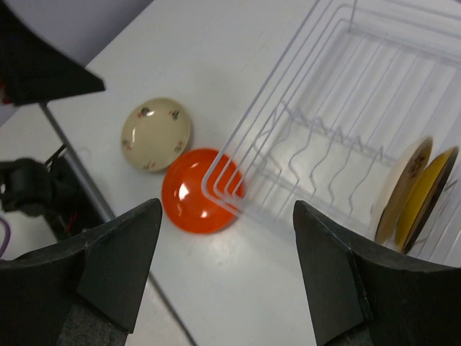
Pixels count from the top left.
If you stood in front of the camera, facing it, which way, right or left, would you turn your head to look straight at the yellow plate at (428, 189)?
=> left
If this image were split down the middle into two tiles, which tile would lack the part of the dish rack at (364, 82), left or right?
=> left
